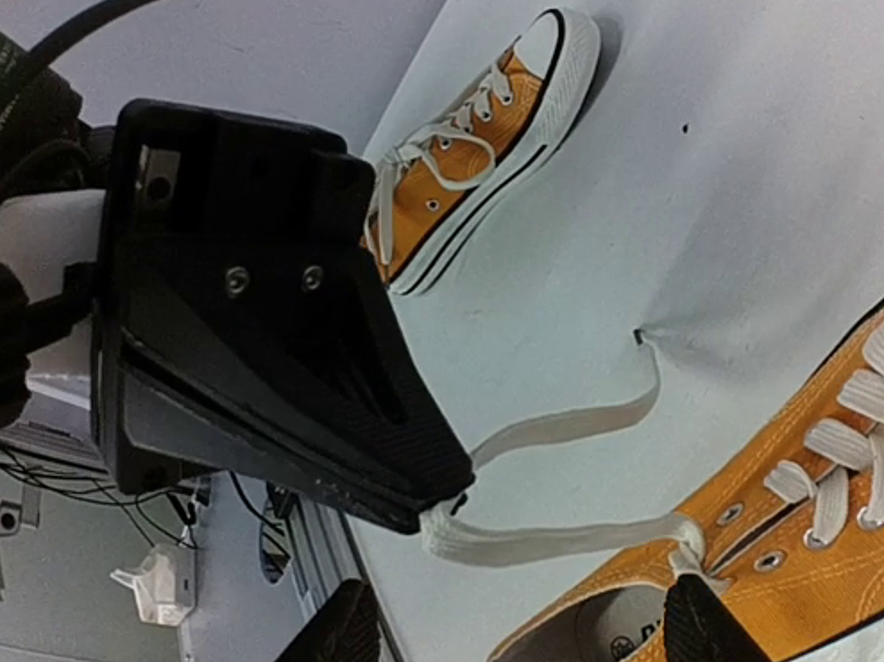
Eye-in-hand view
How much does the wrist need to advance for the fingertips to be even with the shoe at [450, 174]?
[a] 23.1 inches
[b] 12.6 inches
b
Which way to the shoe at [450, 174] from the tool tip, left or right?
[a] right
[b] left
b
